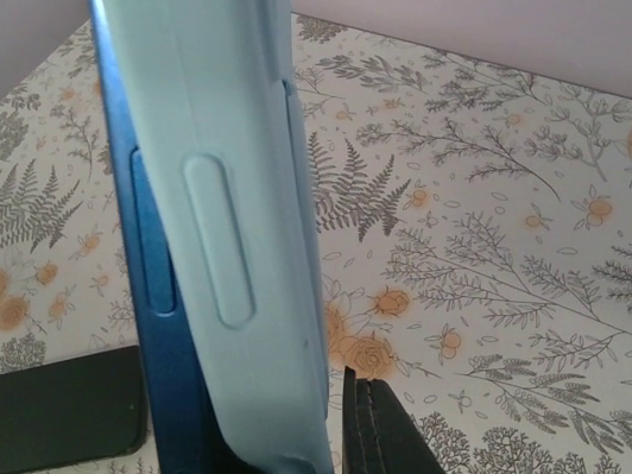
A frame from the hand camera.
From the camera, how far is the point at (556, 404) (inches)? Maybe 10.9 in.
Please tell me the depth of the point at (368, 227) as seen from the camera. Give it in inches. Estimated at 14.3 in.
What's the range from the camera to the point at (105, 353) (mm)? I'd estimate 358 mm.
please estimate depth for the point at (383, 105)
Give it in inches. I'd estimate 16.4 in.
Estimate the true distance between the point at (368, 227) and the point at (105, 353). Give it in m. Looks like 0.205 m.
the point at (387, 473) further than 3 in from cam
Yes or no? No.
